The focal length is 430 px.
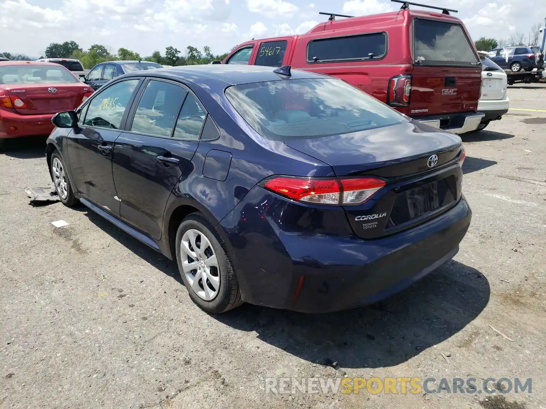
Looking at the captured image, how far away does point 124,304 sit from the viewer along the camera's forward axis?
3.21 meters

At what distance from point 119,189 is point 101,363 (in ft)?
5.32

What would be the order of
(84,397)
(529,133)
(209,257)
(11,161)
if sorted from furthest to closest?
(529,133), (11,161), (209,257), (84,397)

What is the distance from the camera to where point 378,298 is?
2502mm

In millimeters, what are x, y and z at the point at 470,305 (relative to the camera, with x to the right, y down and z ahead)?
(1407, 725, 3080)

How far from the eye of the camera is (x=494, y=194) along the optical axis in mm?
5363

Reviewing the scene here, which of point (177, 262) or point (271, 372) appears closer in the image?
point (271, 372)

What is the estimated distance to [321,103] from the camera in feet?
10.5

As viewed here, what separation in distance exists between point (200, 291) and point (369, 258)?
1.29 metres

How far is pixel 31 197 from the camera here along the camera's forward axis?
5.46 metres

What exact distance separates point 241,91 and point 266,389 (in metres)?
1.92

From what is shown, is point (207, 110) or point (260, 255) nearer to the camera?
point (260, 255)

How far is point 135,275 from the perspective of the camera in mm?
3641

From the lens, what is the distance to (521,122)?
10773 millimetres

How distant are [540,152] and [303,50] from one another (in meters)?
4.54

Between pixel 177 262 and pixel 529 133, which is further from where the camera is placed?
pixel 529 133

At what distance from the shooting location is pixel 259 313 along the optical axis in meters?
3.07

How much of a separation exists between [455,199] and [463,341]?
37.0 inches

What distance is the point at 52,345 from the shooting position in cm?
275

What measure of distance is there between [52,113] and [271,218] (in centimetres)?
708

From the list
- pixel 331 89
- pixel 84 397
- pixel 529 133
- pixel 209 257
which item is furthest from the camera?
pixel 529 133

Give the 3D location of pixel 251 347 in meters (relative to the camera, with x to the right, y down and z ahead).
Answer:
(-0.13, 0.90, 2.71)

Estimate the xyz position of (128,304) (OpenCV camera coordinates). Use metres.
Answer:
(-1.08, 0.75, 3.21)
